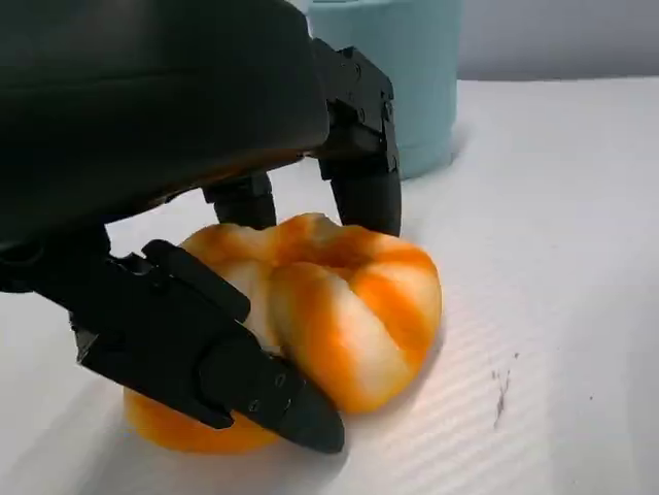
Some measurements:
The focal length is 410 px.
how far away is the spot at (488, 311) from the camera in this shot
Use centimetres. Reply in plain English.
Approximately 15.0cm.
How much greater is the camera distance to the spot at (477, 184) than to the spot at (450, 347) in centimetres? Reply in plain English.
My estimate is 7.3cm.
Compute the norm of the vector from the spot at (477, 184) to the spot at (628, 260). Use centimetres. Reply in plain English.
My estimate is 8.0cm.
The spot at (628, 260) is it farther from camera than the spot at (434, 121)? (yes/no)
No
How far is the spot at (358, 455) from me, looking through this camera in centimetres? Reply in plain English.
Close to 12.0cm.
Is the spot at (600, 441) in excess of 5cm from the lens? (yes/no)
Yes
